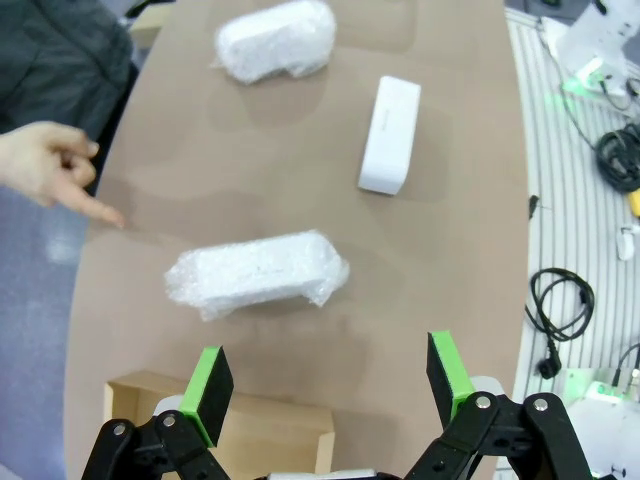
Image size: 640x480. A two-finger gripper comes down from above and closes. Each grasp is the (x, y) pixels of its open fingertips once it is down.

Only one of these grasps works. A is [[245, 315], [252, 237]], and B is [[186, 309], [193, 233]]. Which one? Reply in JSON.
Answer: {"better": "A", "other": "off_balance"}

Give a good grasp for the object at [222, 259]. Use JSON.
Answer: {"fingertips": [[253, 236], [253, 315]]}

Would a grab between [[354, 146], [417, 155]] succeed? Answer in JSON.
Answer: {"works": true}

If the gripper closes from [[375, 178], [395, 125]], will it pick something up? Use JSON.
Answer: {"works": false, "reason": "too_narrow"}

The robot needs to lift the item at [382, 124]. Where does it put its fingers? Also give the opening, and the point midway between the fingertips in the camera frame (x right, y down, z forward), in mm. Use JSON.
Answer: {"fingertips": [[361, 128], [417, 141]], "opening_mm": 69, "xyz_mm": [79, -132, 414]}

